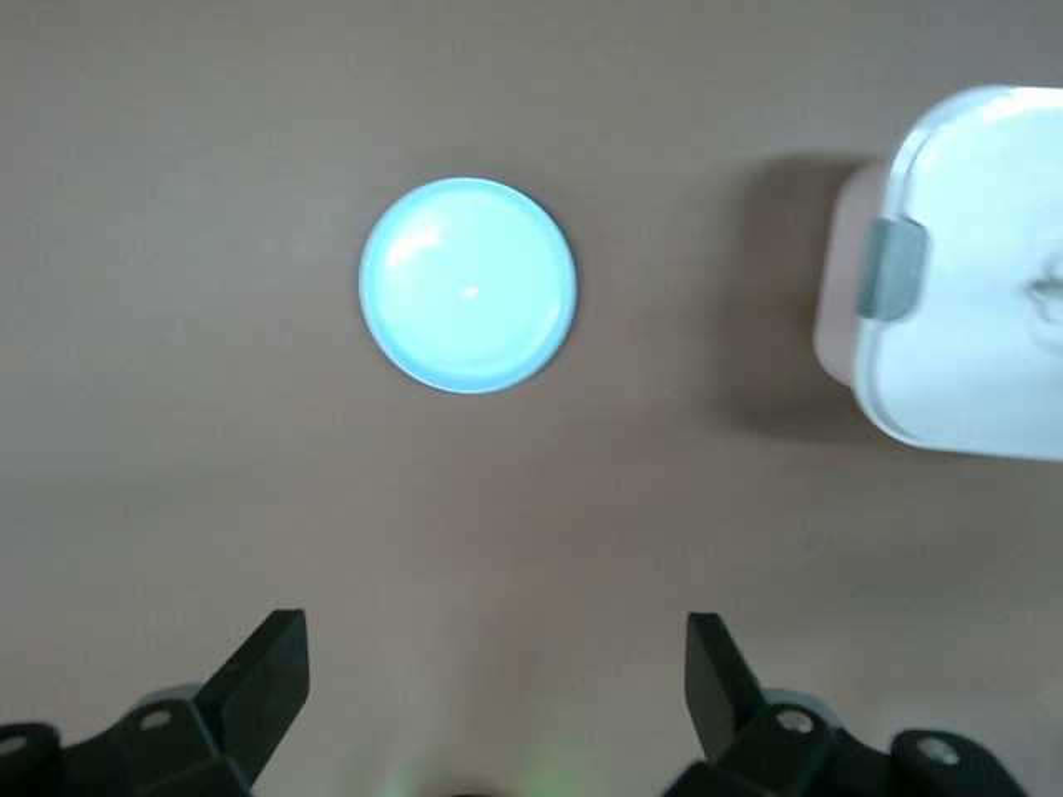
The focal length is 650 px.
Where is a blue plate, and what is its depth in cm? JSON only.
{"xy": [467, 281], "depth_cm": 57.1}
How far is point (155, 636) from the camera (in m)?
0.658
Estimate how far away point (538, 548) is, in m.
0.636
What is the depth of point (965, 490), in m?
0.621
